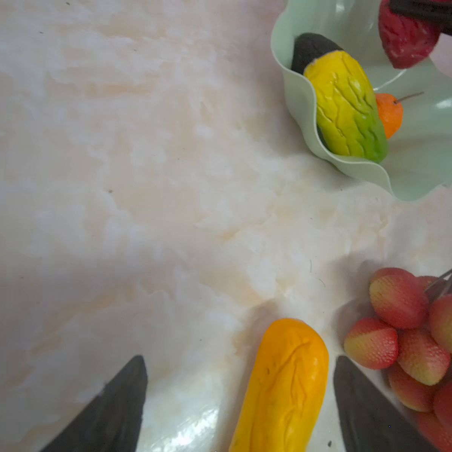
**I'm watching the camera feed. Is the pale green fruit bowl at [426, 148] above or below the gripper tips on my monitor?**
above

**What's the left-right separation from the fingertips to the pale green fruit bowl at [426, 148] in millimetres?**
right by 200

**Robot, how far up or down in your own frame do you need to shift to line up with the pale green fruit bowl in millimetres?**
up by 36

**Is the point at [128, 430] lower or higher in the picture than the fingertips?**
lower

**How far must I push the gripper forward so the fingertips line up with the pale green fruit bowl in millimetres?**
208

